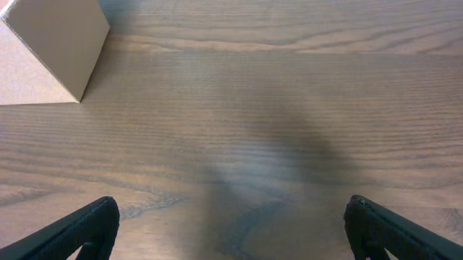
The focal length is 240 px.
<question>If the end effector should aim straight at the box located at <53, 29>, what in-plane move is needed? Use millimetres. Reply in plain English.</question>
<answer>Needs 162 mm left and 65 mm up to point at the box located at <53, 29>.</answer>
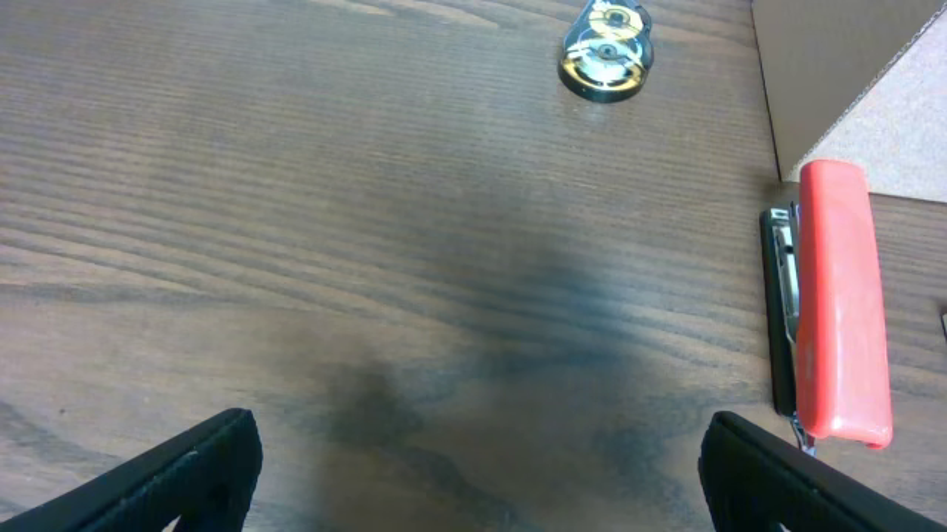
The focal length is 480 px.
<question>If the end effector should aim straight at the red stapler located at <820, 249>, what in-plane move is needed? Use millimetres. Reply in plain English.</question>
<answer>Needs 119 mm right and 5 mm up to point at the red stapler located at <820, 249>.</answer>
